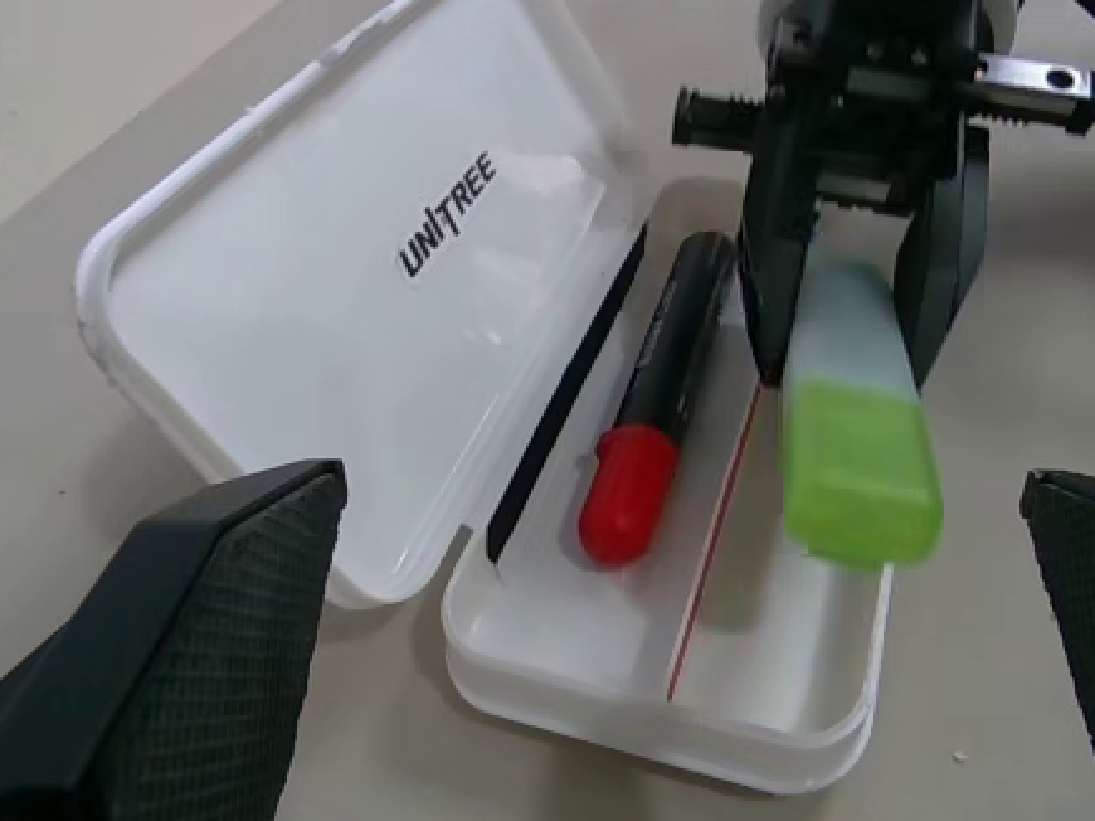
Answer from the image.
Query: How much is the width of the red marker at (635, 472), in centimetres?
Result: 1.7 centimetres.
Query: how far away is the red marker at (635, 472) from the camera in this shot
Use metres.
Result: 0.232 metres.
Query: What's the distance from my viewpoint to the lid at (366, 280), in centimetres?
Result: 22.2 centimetres.
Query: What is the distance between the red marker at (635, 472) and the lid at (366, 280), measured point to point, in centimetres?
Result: 7.5 centimetres.
